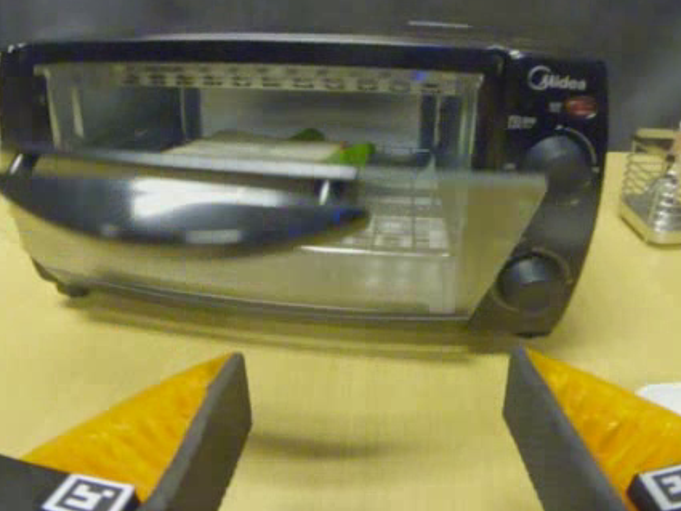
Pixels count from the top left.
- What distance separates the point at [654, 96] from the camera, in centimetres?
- about 64.3 cm
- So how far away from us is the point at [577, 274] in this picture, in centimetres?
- about 27.1 cm
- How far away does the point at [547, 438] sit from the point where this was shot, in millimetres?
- about 111 mm
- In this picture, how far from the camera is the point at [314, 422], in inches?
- about 10.5 in
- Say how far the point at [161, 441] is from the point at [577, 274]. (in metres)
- about 0.239 m
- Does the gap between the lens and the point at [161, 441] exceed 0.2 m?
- no
